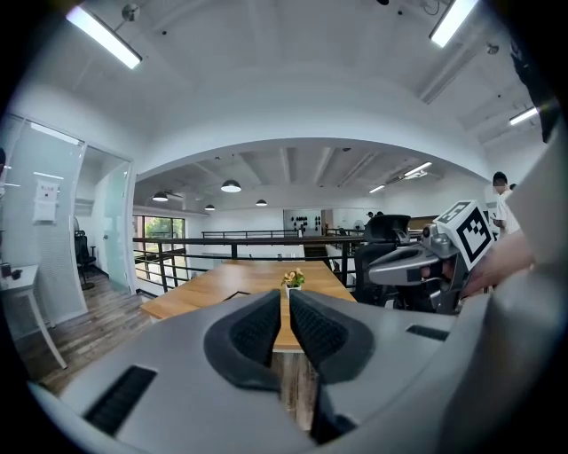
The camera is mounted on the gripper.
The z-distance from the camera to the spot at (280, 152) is 3.74 meters.
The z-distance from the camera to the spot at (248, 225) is 6.51 meters.
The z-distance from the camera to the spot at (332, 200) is 6.13 meters.
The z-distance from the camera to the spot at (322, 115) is 1.37 meters.
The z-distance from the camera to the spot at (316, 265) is 1.15 meters.
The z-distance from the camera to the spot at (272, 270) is 1.04 meters.
